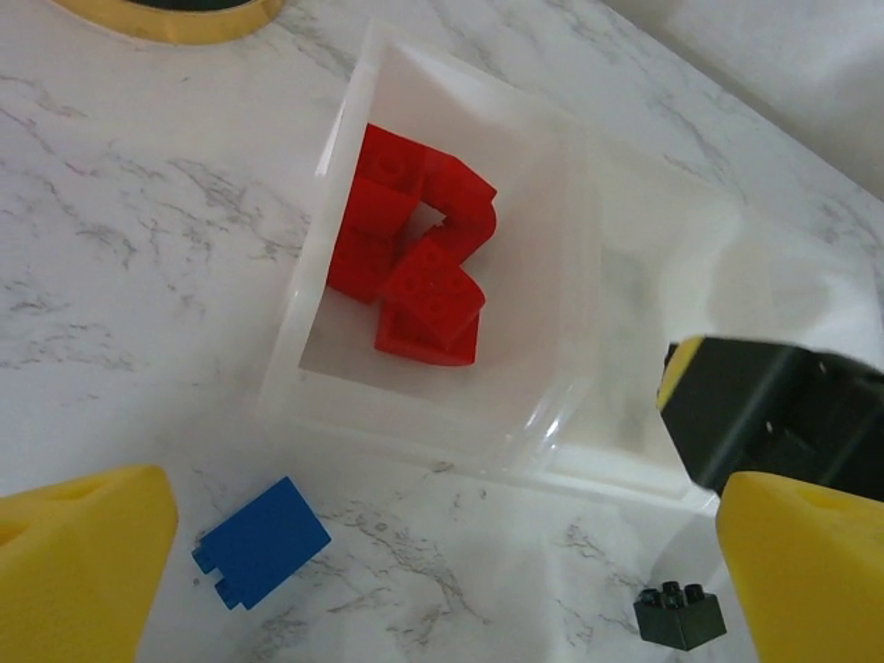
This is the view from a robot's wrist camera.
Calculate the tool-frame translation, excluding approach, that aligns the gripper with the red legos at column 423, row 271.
Left by 11 millimetres, then down by 26 millimetres
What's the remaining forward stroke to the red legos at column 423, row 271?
158 millimetres
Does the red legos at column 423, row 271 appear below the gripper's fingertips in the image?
No
